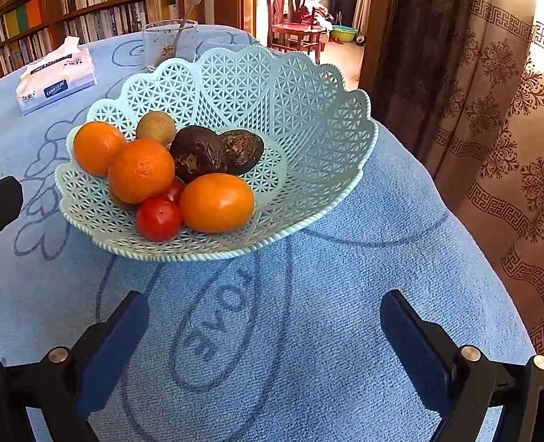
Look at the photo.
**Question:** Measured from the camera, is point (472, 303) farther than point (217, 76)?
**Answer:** No.

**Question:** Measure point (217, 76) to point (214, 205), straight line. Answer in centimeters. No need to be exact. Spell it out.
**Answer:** Sixteen centimetres.

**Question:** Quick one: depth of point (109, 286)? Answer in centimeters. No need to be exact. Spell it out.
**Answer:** Fifteen centimetres.

